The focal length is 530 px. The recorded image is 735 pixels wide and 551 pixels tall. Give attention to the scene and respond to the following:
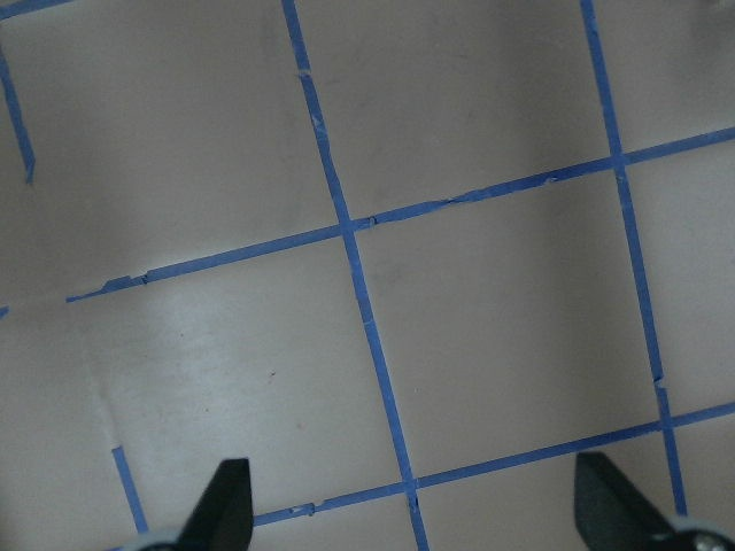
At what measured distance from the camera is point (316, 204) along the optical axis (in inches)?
17.80

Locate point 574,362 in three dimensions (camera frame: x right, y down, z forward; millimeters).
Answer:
(182, 75, 472)

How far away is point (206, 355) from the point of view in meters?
0.468

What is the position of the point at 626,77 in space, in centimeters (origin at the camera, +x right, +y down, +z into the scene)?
(21.3, -16.6, 44.0)

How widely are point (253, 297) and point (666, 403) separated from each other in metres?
0.380

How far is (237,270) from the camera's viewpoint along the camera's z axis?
1.505 ft

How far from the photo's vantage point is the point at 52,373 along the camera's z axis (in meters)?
0.470

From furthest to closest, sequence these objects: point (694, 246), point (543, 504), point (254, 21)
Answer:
point (543, 504), point (694, 246), point (254, 21)

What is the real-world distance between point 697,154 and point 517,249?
0.170m

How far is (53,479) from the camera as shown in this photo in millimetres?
482

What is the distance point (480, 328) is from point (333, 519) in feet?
0.724

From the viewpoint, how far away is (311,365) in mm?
470

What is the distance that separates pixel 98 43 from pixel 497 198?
352mm

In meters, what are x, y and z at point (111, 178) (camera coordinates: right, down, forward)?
(-0.216, -0.083, 0.447)

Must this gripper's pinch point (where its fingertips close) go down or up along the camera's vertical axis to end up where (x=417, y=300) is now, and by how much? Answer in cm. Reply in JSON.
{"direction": "up", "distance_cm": 3.8}

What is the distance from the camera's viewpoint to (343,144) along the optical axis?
0.445 meters

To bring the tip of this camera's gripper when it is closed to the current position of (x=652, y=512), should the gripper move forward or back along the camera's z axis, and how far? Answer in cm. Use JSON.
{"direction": "back", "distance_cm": 4.7}

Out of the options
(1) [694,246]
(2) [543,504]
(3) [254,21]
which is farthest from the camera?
(2) [543,504]

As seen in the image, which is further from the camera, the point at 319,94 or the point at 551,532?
the point at 551,532

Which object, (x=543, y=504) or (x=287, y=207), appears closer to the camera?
(x=287, y=207)

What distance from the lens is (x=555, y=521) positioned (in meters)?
0.491

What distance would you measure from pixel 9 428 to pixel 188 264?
0.735 ft

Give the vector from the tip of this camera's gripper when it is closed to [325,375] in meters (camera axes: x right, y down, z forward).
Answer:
(-0.050, 0.029, 0.311)

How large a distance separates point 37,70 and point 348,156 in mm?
264

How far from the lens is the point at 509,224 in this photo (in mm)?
456

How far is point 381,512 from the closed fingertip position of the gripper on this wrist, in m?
0.364
